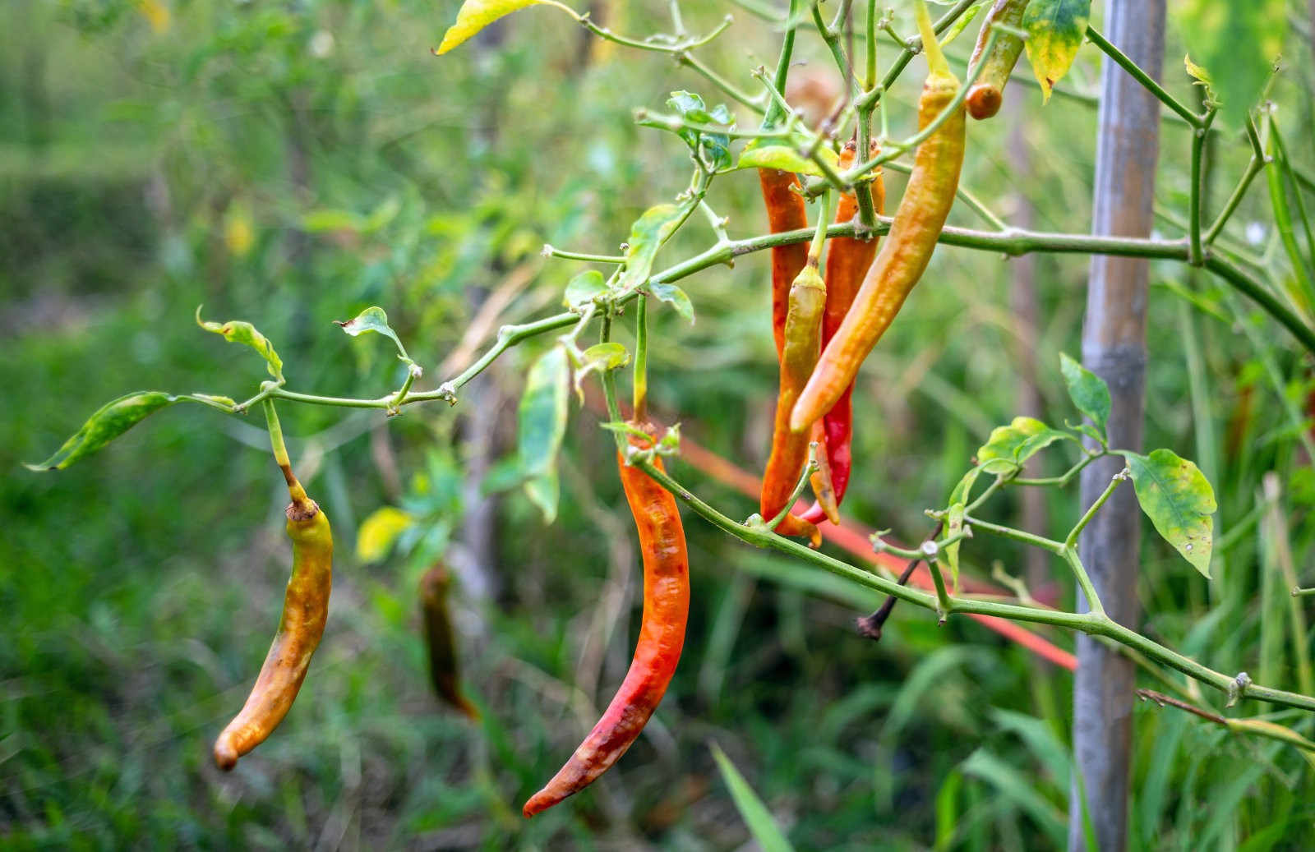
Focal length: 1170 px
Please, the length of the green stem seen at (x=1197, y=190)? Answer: Somewhere around 48mm.
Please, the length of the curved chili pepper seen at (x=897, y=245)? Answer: Somewhere around 103mm.
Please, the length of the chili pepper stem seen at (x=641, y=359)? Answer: Somewhere around 37mm.
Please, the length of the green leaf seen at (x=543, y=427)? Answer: Somewhere around 41mm.
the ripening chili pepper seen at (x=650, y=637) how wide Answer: My estimate is 12mm.
